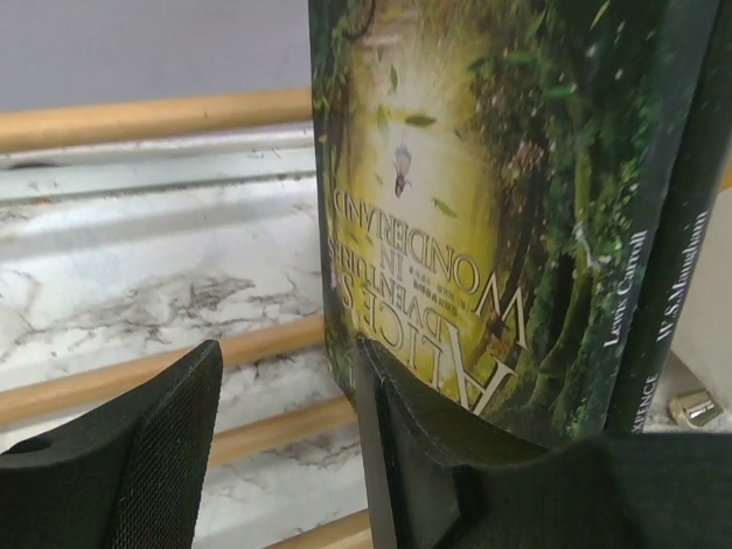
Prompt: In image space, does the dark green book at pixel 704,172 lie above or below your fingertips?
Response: Above.

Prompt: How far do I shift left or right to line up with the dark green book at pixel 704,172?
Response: Right by 9 centimetres.

